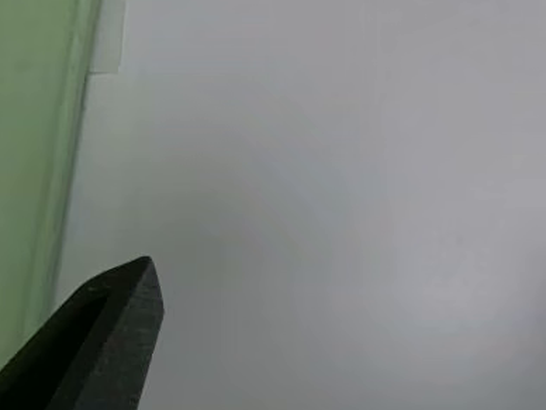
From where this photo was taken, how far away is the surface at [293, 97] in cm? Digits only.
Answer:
24
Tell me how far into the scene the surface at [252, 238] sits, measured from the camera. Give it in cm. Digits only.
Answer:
23
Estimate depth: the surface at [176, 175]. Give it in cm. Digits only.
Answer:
24
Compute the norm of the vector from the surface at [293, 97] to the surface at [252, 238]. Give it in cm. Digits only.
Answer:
4
